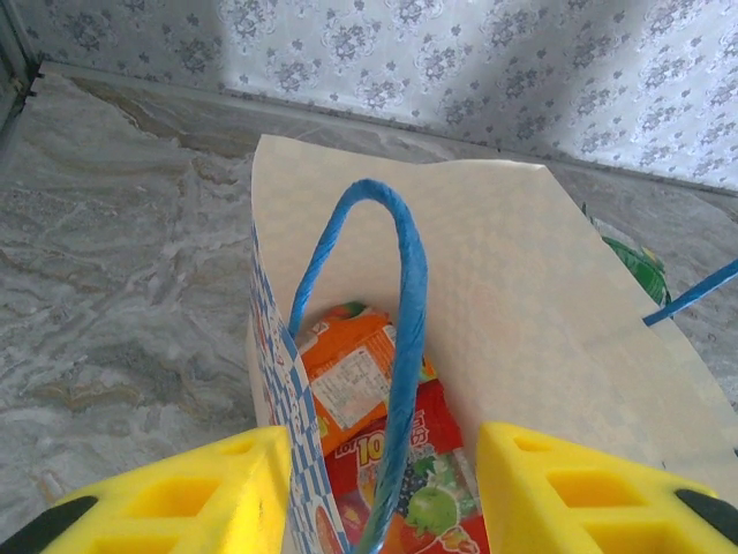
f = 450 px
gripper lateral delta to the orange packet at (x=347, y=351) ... Left: 2.8 cm.
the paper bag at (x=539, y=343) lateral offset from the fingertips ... Right: 10.5 cm.
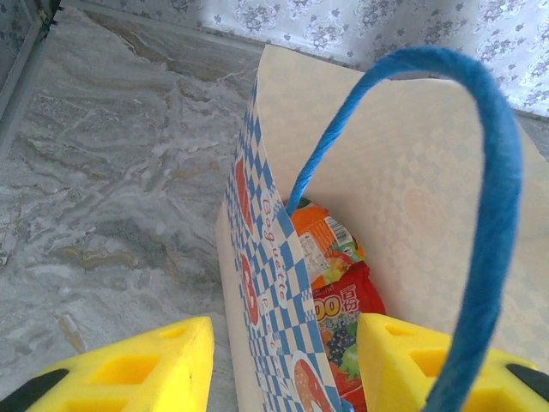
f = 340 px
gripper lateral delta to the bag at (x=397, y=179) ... Right: 10.7 cm.
